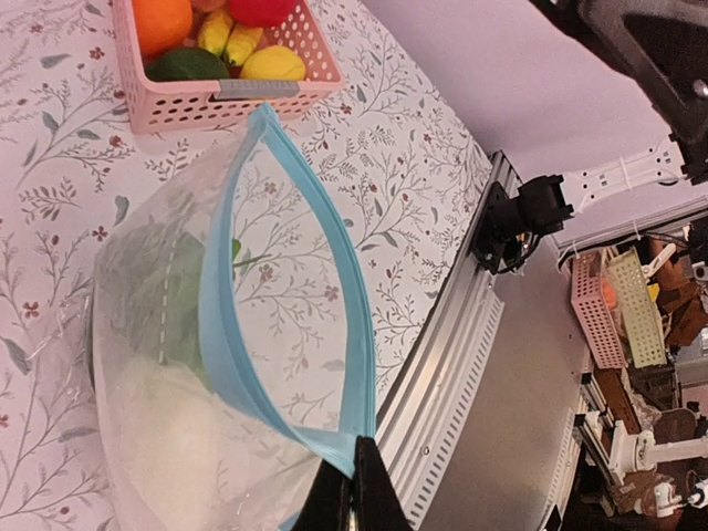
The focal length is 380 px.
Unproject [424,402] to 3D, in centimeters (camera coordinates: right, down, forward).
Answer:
(8.7, 16.6, 41.7)

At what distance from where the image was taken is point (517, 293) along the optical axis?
2.027ft

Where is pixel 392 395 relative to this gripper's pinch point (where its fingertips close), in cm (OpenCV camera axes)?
(4.5, 9.5, 29.8)

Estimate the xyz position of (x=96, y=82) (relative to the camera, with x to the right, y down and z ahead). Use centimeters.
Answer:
(-24.1, -17.0, 27.6)

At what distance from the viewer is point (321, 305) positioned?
368 mm

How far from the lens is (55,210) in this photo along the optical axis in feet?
0.774

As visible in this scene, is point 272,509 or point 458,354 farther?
point 458,354

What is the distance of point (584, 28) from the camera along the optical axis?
6.35 inches

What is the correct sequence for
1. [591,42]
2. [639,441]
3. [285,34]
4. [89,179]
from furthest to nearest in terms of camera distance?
1. [639,441]
2. [285,34]
3. [89,179]
4. [591,42]

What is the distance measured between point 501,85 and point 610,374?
0.947m

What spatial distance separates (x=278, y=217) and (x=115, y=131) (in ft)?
0.587

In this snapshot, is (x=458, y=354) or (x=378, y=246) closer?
(x=378, y=246)

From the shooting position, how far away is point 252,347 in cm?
31.4

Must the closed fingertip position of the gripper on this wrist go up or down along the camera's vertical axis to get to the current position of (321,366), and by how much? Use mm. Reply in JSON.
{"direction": "down", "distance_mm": 50}

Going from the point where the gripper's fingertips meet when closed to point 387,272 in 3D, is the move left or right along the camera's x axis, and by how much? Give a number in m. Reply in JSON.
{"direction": "right", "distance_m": 0.043}

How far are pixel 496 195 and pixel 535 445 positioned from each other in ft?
1.499

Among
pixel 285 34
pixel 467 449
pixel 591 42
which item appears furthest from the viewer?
pixel 467 449

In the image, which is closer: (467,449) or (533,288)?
(467,449)

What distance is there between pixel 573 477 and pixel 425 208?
674 mm

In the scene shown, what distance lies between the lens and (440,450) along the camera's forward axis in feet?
1.352

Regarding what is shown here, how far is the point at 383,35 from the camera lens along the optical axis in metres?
0.594

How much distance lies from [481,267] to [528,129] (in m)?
0.349

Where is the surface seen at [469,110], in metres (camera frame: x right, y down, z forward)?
(0.249, -0.315, 0.722)

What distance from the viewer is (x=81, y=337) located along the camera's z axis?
0.229m

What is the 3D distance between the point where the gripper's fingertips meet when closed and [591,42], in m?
0.241

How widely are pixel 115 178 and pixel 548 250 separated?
0.804 metres

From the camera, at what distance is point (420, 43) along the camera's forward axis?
0.662 meters
